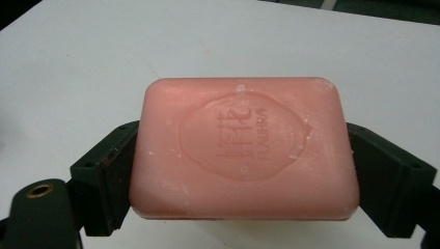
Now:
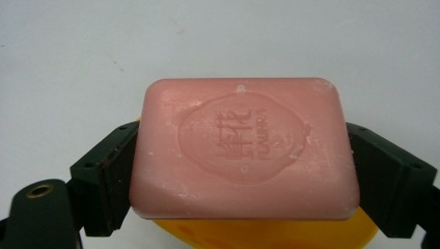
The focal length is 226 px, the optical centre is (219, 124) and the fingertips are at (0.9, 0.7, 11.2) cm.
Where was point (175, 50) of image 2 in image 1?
[202, 65]
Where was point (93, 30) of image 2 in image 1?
[138, 47]
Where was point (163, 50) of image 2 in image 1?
[192, 64]
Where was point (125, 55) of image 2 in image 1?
[162, 67]
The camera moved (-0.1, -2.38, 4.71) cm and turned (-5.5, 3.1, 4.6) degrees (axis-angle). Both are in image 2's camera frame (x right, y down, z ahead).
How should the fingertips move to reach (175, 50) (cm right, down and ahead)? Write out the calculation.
In image 1: (202, 65)
Lens distortion: small
Corrected for the turn = (202, 65) rotated by (5.5, -3.1, -4.6) degrees = (183, 43)
Disparity in x = 183 - 175 = 8 px, too small to triangulate
Depth: about 21.9 cm
Right of the camera = (x - centre x) * depth / focal length = (175 - 219) * 21.9 / 226 = -4.3 cm
Down from the camera = (y - centre y) * depth / focal length = (50 - 124) * 21.9 / 226 = -7.2 cm
Offset = (right, down, depth) - fingertips = (-4.3, -7.2, 21.9) - (0.9, 0.7, 11.2) = (-5.2, -7.9, 10.7) cm
Between the fingers? no
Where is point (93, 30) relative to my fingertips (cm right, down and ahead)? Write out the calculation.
In image 1: (138, 47)
Lens distortion: small
Corrected for the turn = (138, 47) rotated by (5.5, -3.1, -4.6) degrees = (113, 28)
Disparity in x = 113 - 93 = 20 px
Pixels from centre = 113 - 219 = -106 px
Depth = (focal length * move right - pixels from centre * move ahead) / disparity = (226 * (-0.1) - (-106) * 4.71) / 20 = (-22.6 - (-499.26)) / 20 = 476.66 / 20 = 23.8 cm
Right of the camera: about -13.4 cm
Down from the camera: about -10.0 cm
Offset = (right, down, depth) - fingertips = (-13.4, -10.0, 23.8) - (0.9, 0.7, 11.2) = (-14.3, -10.7, 12.6) cm
Between the fingers? no
